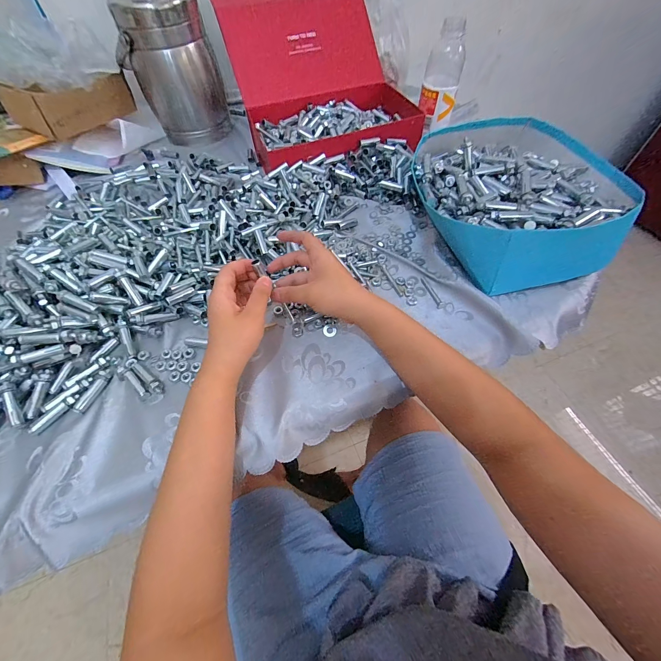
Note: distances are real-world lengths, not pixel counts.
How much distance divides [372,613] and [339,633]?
4.1 centimetres

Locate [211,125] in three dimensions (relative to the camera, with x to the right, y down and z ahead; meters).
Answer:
(-0.263, -0.454, 0.666)

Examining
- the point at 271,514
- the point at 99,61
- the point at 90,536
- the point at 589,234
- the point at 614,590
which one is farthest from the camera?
the point at 99,61

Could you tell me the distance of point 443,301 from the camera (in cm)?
41.3

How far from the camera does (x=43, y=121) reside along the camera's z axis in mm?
530

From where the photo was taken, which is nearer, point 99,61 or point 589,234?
point 589,234

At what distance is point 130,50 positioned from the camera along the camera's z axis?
0.546 metres

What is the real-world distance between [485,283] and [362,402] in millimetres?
232

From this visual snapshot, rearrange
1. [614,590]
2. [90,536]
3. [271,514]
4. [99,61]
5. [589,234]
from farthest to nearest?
[99,61] > [271,514] > [589,234] > [90,536] > [614,590]

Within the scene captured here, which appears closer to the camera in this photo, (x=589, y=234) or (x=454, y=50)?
(x=589, y=234)

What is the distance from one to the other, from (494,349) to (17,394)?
1.858 feet

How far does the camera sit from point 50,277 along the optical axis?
0.372 metres

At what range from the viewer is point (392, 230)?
1.631 feet

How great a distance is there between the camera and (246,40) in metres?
0.574

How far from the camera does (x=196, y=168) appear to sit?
0.581 m

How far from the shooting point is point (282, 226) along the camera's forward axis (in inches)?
18.42

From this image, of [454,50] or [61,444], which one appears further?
[454,50]

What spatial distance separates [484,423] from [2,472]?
1.636 feet

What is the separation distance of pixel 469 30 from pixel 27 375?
1.516 meters

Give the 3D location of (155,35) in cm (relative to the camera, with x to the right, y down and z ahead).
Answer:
(-31.3, -52.6, 53.6)

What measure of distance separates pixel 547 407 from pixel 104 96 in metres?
1.543

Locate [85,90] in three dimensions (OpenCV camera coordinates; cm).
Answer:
(-45.3, -44.4, 55.6)

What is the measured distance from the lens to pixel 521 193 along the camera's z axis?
15.34 inches
